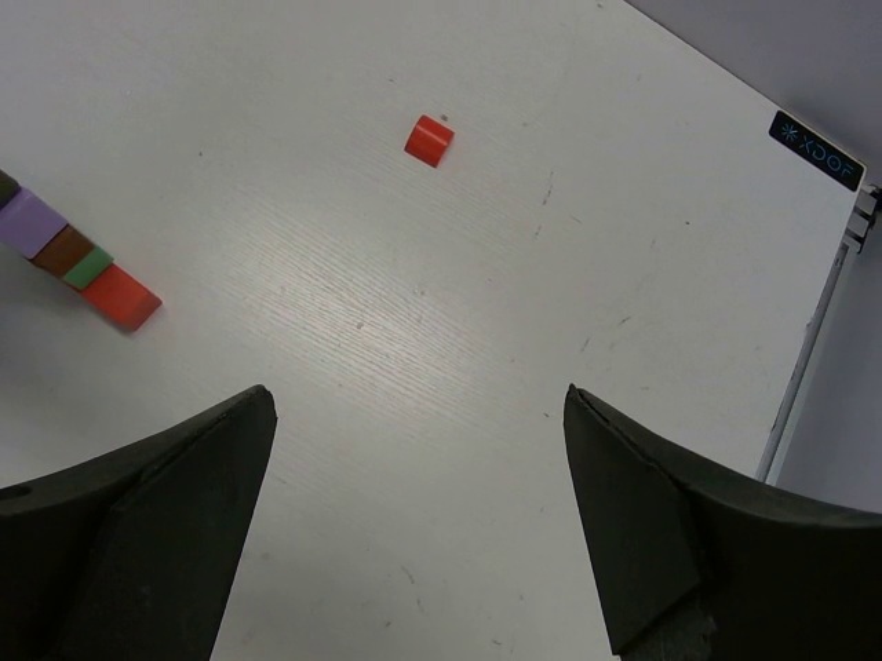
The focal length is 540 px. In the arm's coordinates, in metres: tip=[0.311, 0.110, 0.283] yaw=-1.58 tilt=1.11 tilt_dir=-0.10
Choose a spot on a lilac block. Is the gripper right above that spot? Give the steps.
Lilac block: pixel (32, 223)
Where the gripper would land: (366, 435)
Gap right in the image: about -0.194 m
Gap up in the image: about 0.107 m
Image right, in the arm's axes = (cos(yaw), sin(yaw)) = (cos(-1.58), sin(-1.58)) = (-0.009, -1.000)
Image up, in the arm's axes = (-sin(yaw), cos(yaw)) = (1.000, -0.009)
Move = gap right * image right + gap up * image up = -0.194 * (-0.009, -1.000) + 0.107 * (1.000, -0.009) = (0.109, 0.193) m
Target = tip + move = (0.311, 0.110) + (0.109, 0.193) = (0.420, 0.303) m
Length of the move = sqrt(0.109^2 + 0.193^2) = 0.222 m
Lined up (within 0.02 m)? 0.222 >= 0.02, so no
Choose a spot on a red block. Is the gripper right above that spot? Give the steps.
Red block: pixel (115, 292)
Where the gripper would land: (366, 435)
Gap right in the image: about -0.177 m
Gap up in the image: about 0.091 m
Image right, in the arm's axes = (cos(yaw), sin(yaw)) = (cos(-1.58), sin(-1.58)) = (-0.009, -1.000)
Image up, in the arm's axes = (-sin(yaw), cos(yaw)) = (1.000, -0.009)
Move = gap right * image right + gap up * image up = -0.177 * (-0.009, -1.000) + 0.091 * (1.000, -0.009) = (0.093, 0.176) m
Target = tip + move = (0.311, 0.110) + (0.093, 0.176) = (0.404, 0.286) m
Length of the move = sqrt(0.093^2 + 0.176^2) = 0.199 m
Lined up (within 0.02 m)? 0.199 >= 0.02, so no
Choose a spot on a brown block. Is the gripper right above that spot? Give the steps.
Brown block: pixel (62, 254)
Where the gripper would land: (366, 435)
Gap right in the image: about -0.189 m
Gap up in the image: about 0.100 m
Image right, in the arm's axes = (cos(yaw), sin(yaw)) = (cos(-1.58), sin(-1.58)) = (-0.009, -1.000)
Image up, in the arm's axes = (-sin(yaw), cos(yaw)) = (1.000, -0.009)
Move = gap right * image right + gap up * image up = -0.189 * (-0.009, -1.000) + 0.100 * (1.000, -0.009) = (0.102, 0.188) m
Target = tip + move = (0.311, 0.110) + (0.102, 0.188) = (0.413, 0.298) m
Length of the move = sqrt(0.102^2 + 0.188^2) = 0.214 m
Lined up (within 0.02 m)? 0.214 >= 0.02, so no
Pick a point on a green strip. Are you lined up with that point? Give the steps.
Green strip: pixel (93, 265)
Where the gripper would land: (366, 435)
Gap right in the image: about -0.186 m
Gap up in the image: about 0.105 m
Image right, in the arm's axes = (cos(yaw), sin(yaw)) = (cos(-1.58), sin(-1.58)) = (-0.009, -1.000)
Image up, in the arm's axes = (-sin(yaw), cos(yaw)) = (1.000, -0.009)
Move = gap right * image right + gap up * image up = -0.186 * (-0.009, -1.000) + 0.105 * (1.000, -0.009) = (0.107, 0.185) m
Target = tip + move = (0.311, 0.110) + (0.107, 0.185) = (0.418, 0.295) m
Length of the move = sqrt(0.107^2 + 0.185^2) = 0.214 m
Lined up (within 0.02 m)? 0.214 >= 0.02, so no
